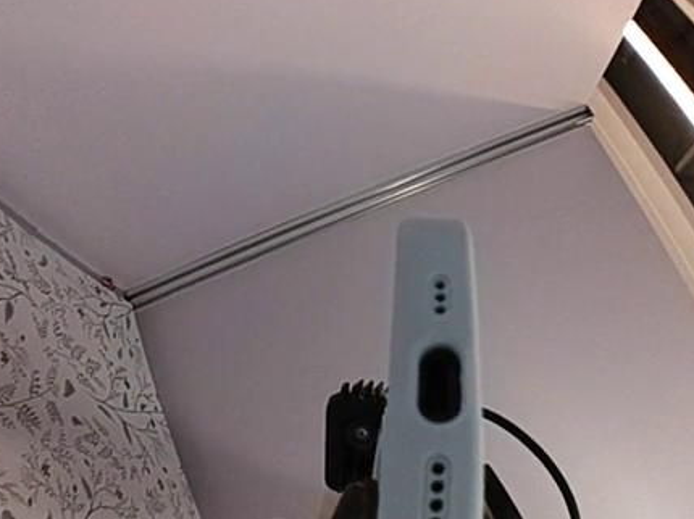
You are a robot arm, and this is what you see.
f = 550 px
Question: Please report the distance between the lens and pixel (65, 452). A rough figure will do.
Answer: 50 centimetres

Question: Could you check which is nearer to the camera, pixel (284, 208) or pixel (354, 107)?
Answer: pixel (354, 107)

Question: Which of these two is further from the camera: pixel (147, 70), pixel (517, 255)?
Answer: pixel (517, 255)

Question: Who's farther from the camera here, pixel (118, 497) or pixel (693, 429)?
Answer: pixel (693, 429)

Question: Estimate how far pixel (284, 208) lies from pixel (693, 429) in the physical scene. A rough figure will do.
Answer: 80 centimetres

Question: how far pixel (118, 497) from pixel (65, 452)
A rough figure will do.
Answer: 10 centimetres

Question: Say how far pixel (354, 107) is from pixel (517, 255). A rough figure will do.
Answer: 41 centimetres

